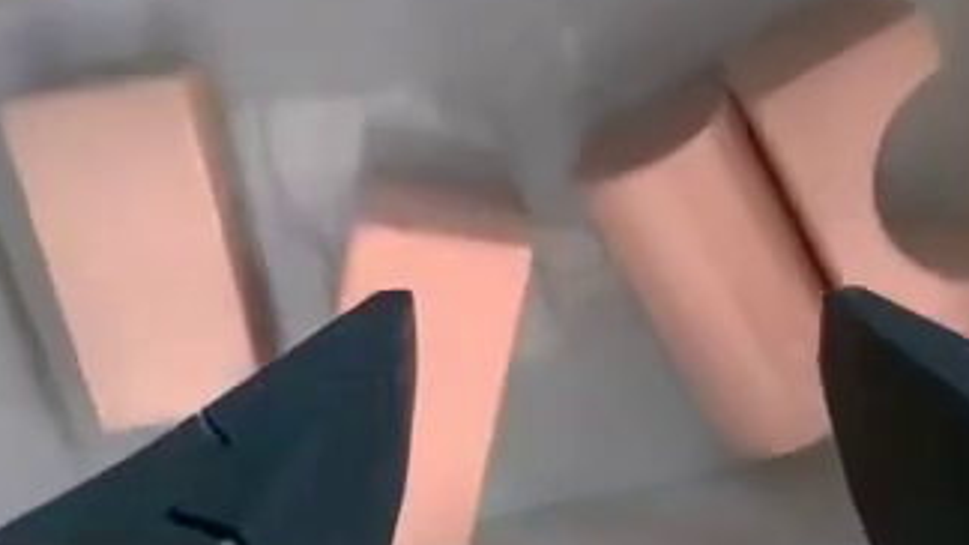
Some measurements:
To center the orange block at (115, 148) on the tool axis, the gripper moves eighty-three millimetres left and four millimetres up.
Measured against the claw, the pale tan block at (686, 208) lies right.
